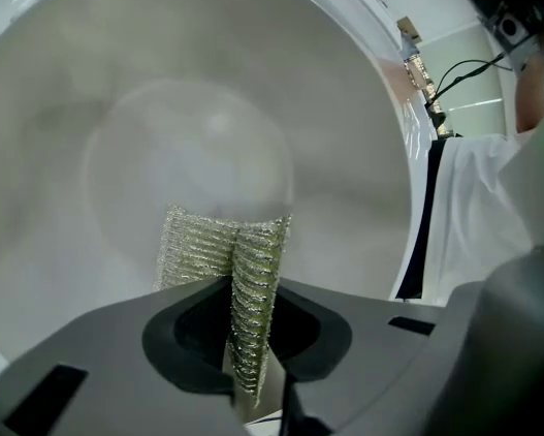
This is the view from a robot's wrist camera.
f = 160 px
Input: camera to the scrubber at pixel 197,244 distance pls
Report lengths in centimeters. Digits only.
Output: 10.9
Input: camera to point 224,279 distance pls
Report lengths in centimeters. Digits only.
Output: 9.3
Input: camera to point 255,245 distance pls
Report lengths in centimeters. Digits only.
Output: 8.8
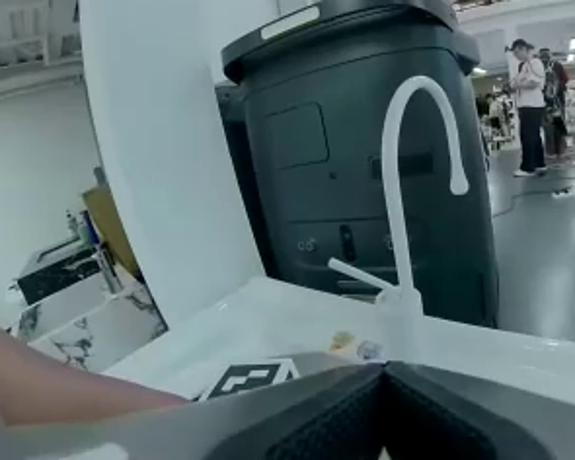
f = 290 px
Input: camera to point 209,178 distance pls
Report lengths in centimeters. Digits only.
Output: 67.0
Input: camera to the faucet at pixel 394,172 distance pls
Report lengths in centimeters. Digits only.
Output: 25.4
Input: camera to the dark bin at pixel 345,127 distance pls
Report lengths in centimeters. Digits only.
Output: 53.5
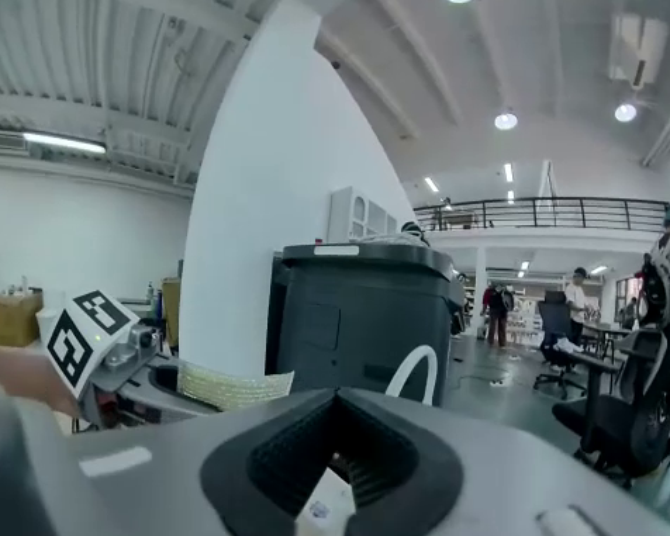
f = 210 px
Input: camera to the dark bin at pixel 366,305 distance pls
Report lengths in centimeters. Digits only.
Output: 51.7
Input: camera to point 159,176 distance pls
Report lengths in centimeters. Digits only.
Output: 265.9
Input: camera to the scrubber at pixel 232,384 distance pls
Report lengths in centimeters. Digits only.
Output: 17.8
